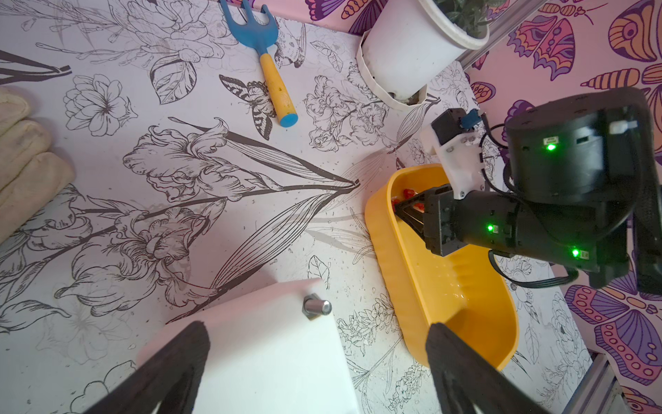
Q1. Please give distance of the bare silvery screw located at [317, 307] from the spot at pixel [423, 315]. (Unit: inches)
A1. 6.3in.

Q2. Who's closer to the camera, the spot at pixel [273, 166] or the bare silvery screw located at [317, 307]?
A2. The bare silvery screw located at [317, 307].

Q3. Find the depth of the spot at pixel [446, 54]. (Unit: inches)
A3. 14.2in.

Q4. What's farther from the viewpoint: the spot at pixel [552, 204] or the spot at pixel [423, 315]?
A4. The spot at pixel [423, 315].

